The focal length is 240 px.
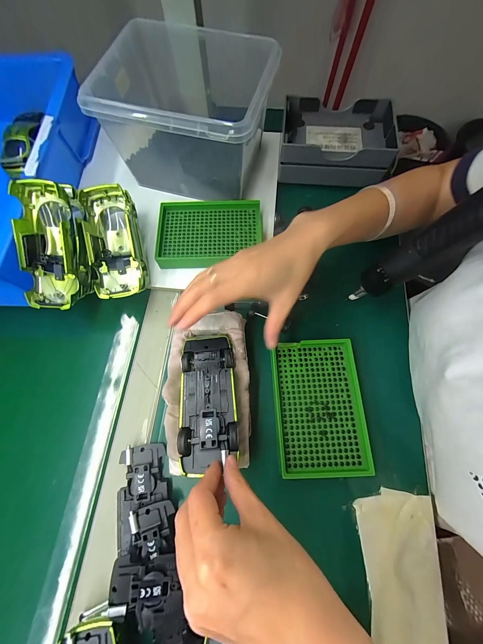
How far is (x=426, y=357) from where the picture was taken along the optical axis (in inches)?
9.08

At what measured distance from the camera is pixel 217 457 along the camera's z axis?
0.210 meters

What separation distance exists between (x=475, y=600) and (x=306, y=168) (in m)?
0.745

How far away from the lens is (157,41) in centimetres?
31.4

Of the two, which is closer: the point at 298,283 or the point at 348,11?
the point at 298,283

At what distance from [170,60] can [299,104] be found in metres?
0.188

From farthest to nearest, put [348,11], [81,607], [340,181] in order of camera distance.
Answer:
[348,11] → [340,181] → [81,607]

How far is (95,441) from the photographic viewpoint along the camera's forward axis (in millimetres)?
276

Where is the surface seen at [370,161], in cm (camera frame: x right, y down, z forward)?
(17.4, -21.7, 32.9)

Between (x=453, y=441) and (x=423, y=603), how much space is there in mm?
165

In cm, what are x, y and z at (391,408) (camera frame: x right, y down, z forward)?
(18.2, 10.5, 29.5)

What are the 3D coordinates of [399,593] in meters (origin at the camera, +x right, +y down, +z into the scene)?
(0.147, 0.252, 0.226)

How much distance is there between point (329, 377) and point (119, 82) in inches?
17.69

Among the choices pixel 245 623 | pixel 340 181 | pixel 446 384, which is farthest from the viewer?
pixel 340 181

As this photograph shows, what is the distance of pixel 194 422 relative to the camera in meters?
0.223

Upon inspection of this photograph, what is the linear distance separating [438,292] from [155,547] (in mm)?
351

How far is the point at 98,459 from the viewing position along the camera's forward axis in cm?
27.0

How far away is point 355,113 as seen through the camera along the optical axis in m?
0.356

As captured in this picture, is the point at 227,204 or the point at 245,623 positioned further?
the point at 227,204

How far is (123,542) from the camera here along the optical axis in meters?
0.229

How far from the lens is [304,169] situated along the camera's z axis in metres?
0.351

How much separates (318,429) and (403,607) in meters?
0.164

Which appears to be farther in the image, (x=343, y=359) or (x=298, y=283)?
(x=343, y=359)
